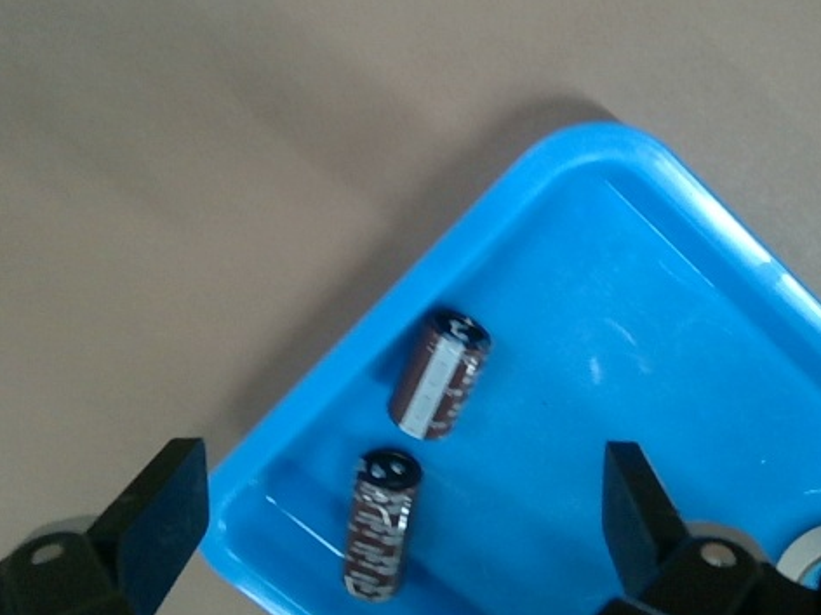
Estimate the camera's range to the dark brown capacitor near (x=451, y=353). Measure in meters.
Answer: 0.261
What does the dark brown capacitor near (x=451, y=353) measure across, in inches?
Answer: 1.0
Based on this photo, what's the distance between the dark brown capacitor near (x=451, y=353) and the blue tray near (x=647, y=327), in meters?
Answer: 0.087
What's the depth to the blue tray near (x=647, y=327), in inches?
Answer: 11.2
